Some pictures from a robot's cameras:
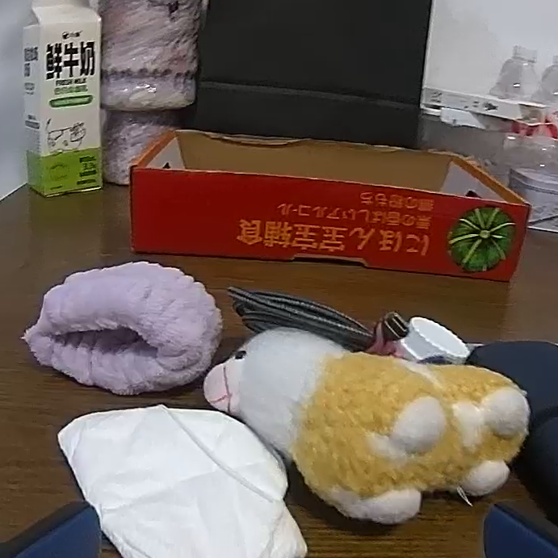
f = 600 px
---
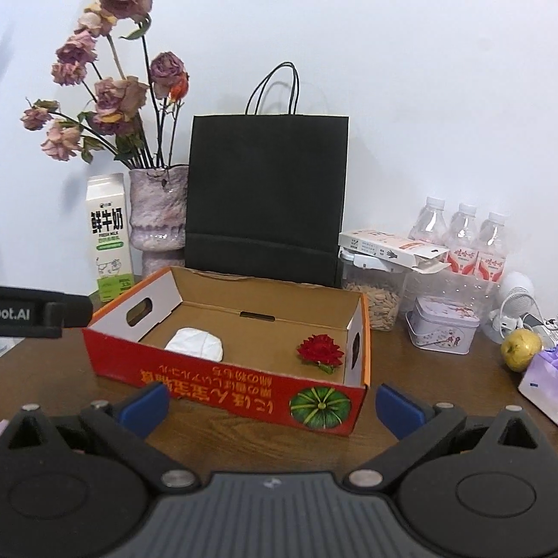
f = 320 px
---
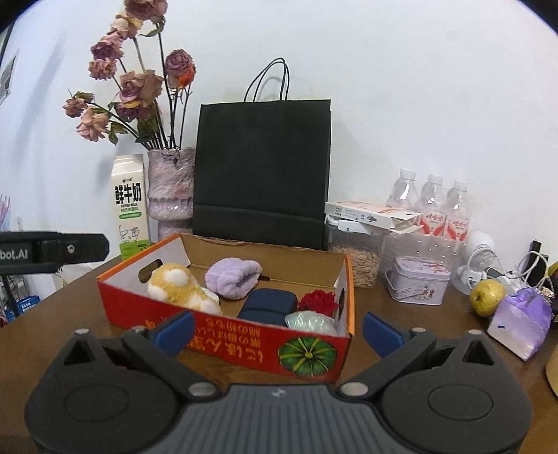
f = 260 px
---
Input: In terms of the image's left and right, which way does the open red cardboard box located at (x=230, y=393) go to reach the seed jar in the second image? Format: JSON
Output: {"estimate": "right"}
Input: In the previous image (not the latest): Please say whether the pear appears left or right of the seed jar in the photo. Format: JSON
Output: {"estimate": "right"}
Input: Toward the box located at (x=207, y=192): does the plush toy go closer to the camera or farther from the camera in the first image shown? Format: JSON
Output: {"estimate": "farther"}
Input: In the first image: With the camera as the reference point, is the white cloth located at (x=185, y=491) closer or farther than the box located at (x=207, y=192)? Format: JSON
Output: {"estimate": "closer"}
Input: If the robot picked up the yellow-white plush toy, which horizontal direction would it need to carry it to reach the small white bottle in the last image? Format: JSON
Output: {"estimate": "right"}
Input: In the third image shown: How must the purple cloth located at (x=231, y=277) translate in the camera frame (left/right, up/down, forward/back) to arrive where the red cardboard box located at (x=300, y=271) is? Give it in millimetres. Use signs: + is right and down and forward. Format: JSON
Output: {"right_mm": 108, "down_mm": -3, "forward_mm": 79}
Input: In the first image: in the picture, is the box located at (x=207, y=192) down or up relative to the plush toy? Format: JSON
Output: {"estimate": "up"}
